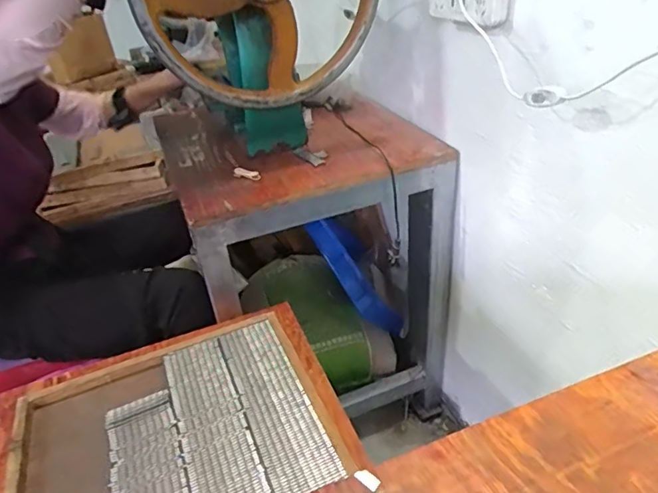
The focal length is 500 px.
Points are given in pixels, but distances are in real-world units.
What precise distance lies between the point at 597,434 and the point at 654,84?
0.382 meters

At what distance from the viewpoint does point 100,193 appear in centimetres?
131.0

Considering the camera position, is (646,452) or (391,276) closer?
(646,452)

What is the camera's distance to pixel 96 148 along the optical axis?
1.488 meters

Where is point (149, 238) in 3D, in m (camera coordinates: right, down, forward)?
(-0.442, -0.020, 1.219)

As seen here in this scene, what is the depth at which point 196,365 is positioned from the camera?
749mm

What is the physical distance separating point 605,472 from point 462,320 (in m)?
0.732

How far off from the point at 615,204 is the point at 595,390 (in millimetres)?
297

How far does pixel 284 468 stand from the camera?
599mm

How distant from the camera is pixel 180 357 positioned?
767mm

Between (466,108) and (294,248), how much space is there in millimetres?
734

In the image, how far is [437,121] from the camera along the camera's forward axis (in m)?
0.995

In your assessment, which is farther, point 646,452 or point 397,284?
point 397,284

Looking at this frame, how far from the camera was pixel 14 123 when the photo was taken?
784 millimetres

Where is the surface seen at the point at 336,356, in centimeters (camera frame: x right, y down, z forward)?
(1.9, 27.1, 121.8)

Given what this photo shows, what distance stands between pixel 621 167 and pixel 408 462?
45.1 centimetres

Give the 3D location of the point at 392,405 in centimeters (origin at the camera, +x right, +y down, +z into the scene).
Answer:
(15.7, 39.4, 122.5)

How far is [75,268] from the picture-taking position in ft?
3.139

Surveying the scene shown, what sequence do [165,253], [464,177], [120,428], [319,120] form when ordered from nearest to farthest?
[120,428], [464,177], [319,120], [165,253]

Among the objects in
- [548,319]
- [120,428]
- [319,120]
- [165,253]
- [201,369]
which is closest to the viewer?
[120,428]

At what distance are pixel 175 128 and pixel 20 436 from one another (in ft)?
2.256

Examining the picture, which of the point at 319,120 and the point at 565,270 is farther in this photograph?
the point at 319,120

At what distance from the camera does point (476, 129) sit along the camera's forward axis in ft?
2.947
